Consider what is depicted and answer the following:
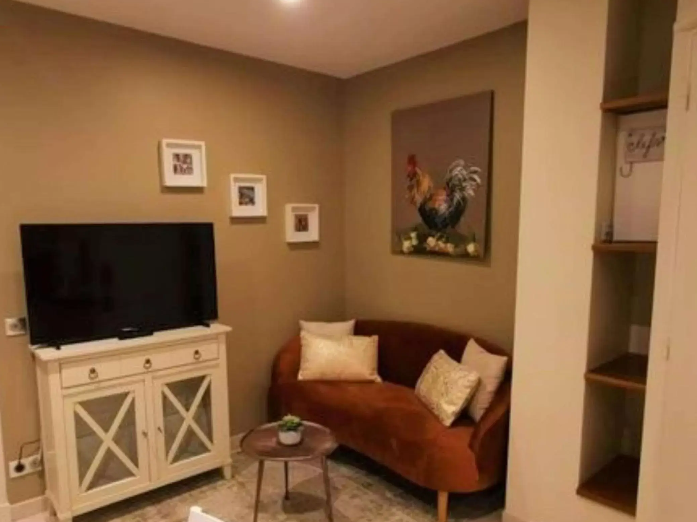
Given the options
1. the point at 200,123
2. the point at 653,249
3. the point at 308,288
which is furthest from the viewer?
the point at 308,288

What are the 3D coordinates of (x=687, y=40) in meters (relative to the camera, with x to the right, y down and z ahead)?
(1.15, -0.75, 1.86)

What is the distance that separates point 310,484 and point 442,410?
3.00 feet

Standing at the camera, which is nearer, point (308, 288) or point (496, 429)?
point (496, 429)

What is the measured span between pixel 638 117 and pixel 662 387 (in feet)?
3.56

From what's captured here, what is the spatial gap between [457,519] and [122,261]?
7.20ft

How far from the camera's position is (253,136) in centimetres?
337

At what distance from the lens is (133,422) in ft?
8.47

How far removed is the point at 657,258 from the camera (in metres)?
1.94

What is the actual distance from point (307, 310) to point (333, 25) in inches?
75.0

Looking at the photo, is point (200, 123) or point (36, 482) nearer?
point (36, 482)

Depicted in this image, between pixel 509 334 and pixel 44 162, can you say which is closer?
pixel 44 162

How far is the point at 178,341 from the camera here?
8.86 ft

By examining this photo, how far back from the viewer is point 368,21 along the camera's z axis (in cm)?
280

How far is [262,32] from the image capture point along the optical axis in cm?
290

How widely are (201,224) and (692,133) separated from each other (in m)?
2.31

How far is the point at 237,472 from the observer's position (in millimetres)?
3079

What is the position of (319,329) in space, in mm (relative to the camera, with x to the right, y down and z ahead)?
(-212, 488, 3574)

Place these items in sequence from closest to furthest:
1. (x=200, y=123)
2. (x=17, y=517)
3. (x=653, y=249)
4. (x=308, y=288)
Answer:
1. (x=653, y=249)
2. (x=17, y=517)
3. (x=200, y=123)
4. (x=308, y=288)

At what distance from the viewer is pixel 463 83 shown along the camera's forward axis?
125 inches

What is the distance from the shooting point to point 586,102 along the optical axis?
220 cm

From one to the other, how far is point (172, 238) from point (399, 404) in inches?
62.3

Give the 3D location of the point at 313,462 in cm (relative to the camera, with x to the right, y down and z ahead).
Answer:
(-22, 126, 313)
